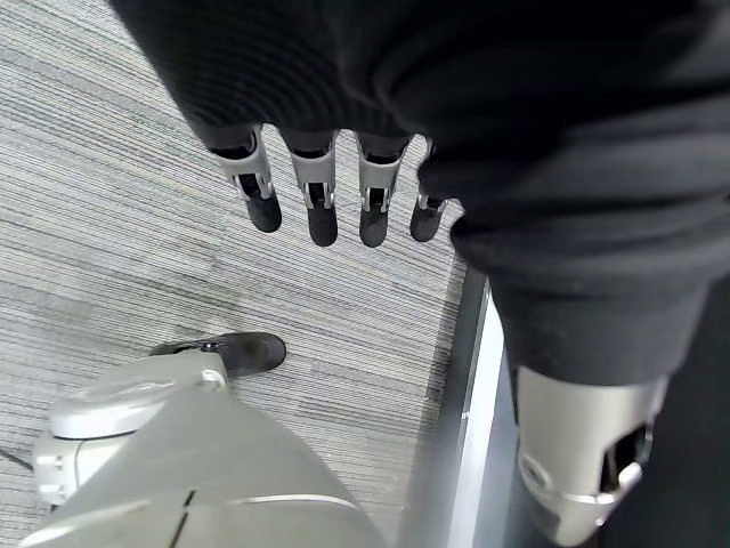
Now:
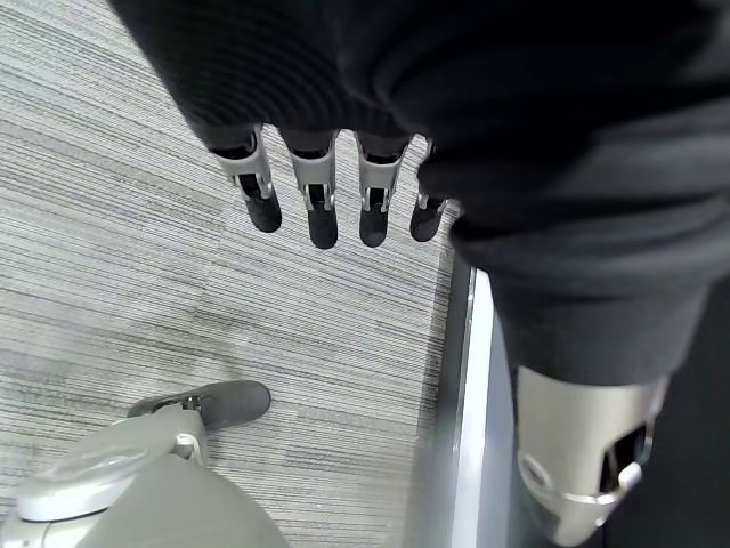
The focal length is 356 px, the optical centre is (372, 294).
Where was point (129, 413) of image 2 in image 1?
[151, 354]
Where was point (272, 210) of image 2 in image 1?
on the gripper
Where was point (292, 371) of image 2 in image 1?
[307, 326]
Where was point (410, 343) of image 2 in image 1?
[425, 306]
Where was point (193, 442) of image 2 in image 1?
[218, 378]
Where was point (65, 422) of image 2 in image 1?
[88, 361]
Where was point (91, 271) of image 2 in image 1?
[110, 213]
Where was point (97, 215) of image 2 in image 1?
[116, 156]
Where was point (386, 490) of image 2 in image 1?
[393, 445]
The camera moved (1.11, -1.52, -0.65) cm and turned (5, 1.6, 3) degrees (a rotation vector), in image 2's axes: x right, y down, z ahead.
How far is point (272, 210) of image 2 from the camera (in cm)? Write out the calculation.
In image 1: it moves with the camera, so can't triangulate
Depth ~ 16.5 cm
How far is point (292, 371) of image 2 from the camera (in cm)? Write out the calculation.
In image 1: (307, 326)
Lens distortion: small
Corrected for the turn = (307, 326) rotated by (-5, -1.6, -3) degrees = (298, 362)
Disparity in y = 362 - 371 = -9 px, too small to triangulate
Depth ~ 55.7 cm
